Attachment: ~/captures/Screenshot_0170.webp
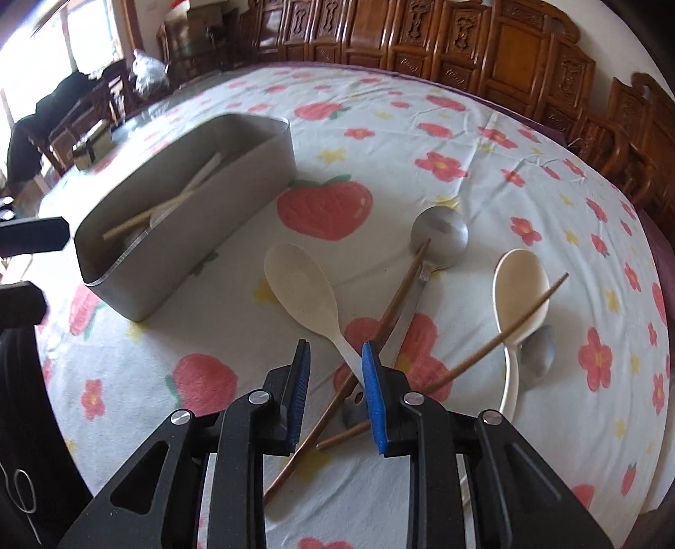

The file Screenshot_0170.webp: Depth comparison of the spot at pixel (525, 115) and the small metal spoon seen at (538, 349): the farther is the spot at pixel (525, 115).
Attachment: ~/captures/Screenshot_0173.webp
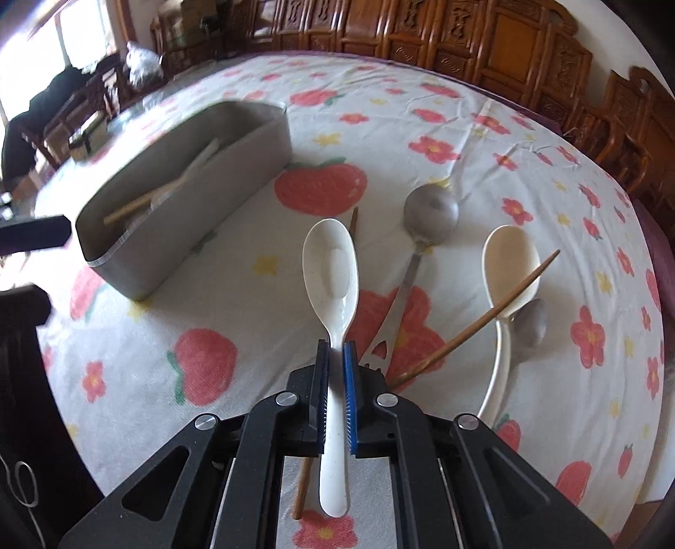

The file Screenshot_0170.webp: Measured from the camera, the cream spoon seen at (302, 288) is 15.8 cm away.
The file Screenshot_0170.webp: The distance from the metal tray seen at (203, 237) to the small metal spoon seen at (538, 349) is 24.1 cm.
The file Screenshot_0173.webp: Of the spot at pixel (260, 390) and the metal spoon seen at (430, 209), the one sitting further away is the metal spoon seen at (430, 209).
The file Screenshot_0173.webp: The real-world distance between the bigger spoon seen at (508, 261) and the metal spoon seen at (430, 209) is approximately 7.0 cm.
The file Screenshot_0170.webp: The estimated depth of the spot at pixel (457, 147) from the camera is 26.6 cm.
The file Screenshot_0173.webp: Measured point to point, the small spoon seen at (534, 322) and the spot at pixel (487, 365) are 4.5 cm apart.
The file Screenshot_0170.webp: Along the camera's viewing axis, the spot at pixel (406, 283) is 16.5 cm out.
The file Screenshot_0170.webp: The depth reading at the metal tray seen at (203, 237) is 17.0 cm.
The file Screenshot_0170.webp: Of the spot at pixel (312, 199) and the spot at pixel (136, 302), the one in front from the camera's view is the spot at pixel (136, 302).
